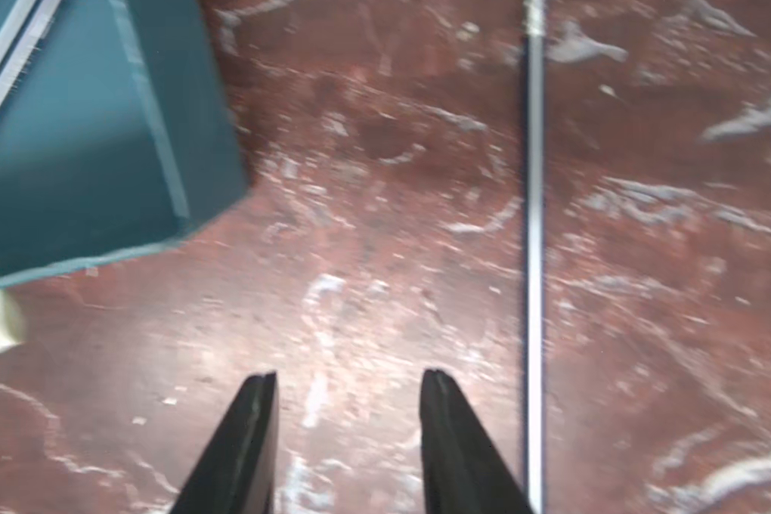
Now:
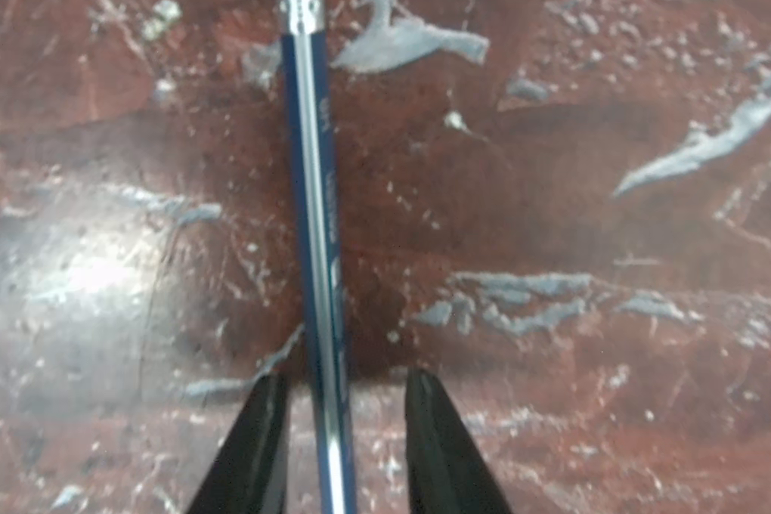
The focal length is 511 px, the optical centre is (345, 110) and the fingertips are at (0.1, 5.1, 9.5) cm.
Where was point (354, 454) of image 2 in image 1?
[544, 289]
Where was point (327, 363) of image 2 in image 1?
[534, 220]
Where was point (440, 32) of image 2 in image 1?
[600, 45]
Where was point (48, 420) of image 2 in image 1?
[378, 235]
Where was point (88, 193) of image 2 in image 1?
[420, 110]
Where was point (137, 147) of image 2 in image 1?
[448, 90]
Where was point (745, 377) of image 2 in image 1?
out of view
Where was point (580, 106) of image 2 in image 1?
[677, 88]
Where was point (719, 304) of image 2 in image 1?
out of view
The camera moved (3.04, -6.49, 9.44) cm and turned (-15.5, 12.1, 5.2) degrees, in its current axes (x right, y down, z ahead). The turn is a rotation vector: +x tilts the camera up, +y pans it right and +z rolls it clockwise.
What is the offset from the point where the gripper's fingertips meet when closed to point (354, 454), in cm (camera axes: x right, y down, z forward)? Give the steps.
In image 1: (544, 289)
Lens distortion: small
Corrected for the turn = (544, 289) rotated by (15.5, -12.1, -5.2) degrees = (428, 126)
Shift in y = 126 − 454 = -328 px
Pixels from centre = 126 − 110 = 16 px
Depth = (focal length × move down − pixels from centre × move ahead) / shift = (511 × (-6.49) − 16 × 9.44) / (-328) = (-3316.39 − 151.04) / (-328) = -3467.43 / (-328) = 10.6 cm
Right of the camera ≈ 0.2 cm
Down from the camera ≈ 6.7 cm
Offset = (right, down, depth) − fingertips = (0.2, 6.7, 10.6) − (0.1, 5.1, 9.5) = (0.1, 1.6, 1.1) cm
If I closed now, would that point be between the fingertips? no
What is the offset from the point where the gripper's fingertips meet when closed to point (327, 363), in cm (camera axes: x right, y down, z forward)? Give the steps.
In image 1: (534, 220)
Lens distortion: small
Corrected for the turn = (534, 220) rotated by (15.5, -12.1, -5.2) degrees = (419, 66)
Shift in y = 66 − 363 = -297 px
Pixels from centre = 66 − 110 = -44 px
Depth = (focal length × move down − pixels from centre × move ahead) / shift = (511 × (-6.49) − (-44) × 9.44) / (-297) = (-3316.39 − (-415.36)) / (-297) = -2901.03 / (-297) = 9.8 cm
Right of the camera ≈ -0.3 cm
Down from the camera ≈ 4.5 cm
Offset = (right, down, depth) − fingertips = (-0.3, 4.5, 9.8) − (0.1, 5.1, 9.5) = (-0.4, -0.6, 0.3) cm
If I closed now, would that point be between the fingertips? yes
